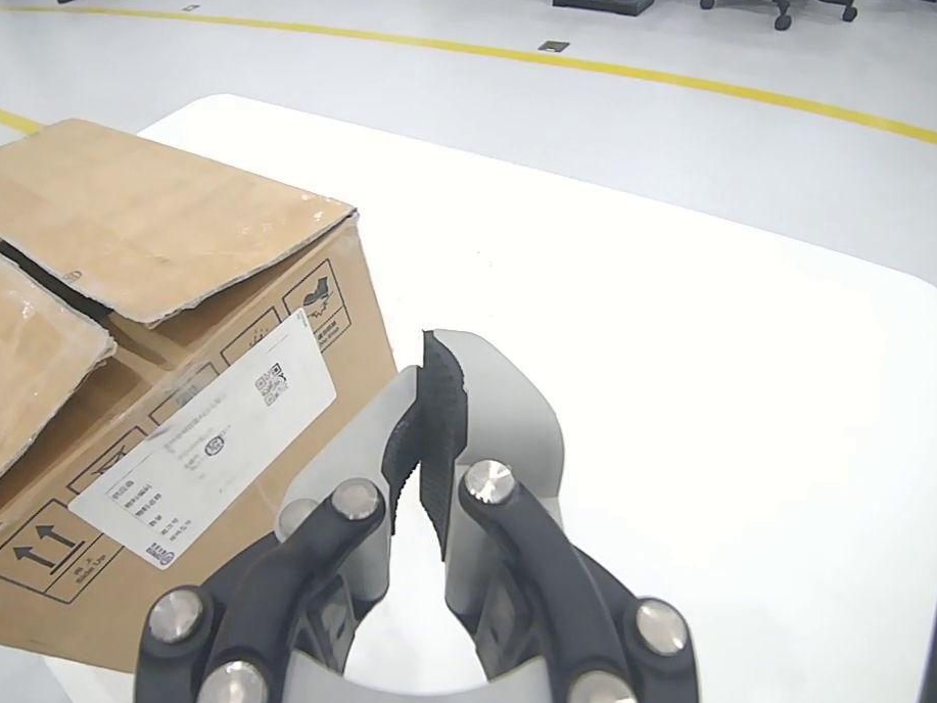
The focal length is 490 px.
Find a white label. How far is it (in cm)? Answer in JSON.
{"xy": [164, 490], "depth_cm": 22.3}
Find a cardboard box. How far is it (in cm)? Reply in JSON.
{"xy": [9, 344], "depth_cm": 19.9}
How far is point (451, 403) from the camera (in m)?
0.109
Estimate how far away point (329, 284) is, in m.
0.253
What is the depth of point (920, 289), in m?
0.365
